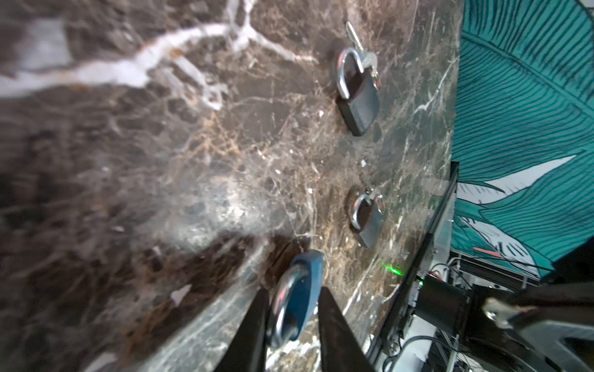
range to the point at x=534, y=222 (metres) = 0.446
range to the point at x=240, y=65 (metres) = 0.087
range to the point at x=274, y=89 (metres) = 0.101
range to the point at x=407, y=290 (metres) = 0.314
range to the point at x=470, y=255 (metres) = 0.589
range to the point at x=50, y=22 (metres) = 0.052
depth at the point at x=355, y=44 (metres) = 0.138
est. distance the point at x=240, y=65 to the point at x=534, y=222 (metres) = 0.664
